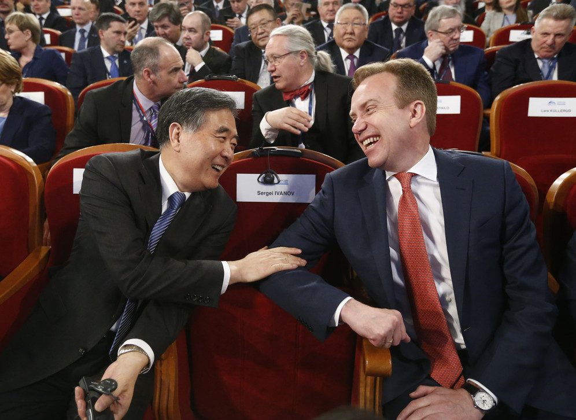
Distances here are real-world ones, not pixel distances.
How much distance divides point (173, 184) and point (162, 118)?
215mm

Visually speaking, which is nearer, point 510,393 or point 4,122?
point 510,393

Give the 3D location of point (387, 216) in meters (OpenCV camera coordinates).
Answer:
(0.29, 0.02, 1.49)

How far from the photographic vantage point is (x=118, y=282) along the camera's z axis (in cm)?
138

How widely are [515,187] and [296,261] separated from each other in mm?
647

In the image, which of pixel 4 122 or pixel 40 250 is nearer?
pixel 40 250

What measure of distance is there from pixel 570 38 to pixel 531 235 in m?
4.06

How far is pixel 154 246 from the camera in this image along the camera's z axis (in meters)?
1.49

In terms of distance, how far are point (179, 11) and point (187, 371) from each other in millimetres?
4102

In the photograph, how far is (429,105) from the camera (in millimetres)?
1512

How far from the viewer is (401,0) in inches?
205

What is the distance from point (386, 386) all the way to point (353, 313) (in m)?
0.26

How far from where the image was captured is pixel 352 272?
174 centimetres

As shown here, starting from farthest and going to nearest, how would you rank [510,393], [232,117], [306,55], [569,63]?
[569,63], [306,55], [232,117], [510,393]

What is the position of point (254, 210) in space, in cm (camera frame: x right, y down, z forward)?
(-11, 0, 175)

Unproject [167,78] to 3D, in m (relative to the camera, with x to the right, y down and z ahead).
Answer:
(-0.67, -0.73, 2.84)

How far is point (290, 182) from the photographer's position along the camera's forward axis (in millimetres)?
1727

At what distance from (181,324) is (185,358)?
18 cm

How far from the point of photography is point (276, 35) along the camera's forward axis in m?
2.85

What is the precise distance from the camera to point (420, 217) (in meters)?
1.48

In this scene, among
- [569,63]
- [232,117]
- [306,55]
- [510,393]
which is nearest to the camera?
[510,393]

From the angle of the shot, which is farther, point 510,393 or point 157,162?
point 157,162

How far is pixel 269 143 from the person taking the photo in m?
2.46
